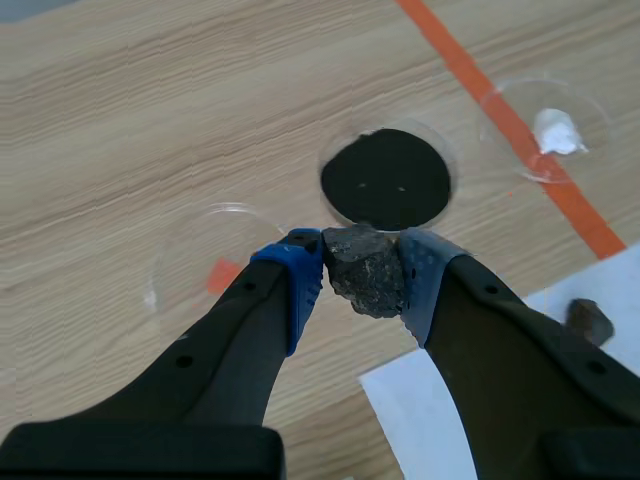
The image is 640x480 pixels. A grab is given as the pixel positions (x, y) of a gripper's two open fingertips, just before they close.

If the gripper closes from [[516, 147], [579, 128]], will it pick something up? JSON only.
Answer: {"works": true}

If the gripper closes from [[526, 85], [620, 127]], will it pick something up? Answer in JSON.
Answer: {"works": false, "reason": "misses"}

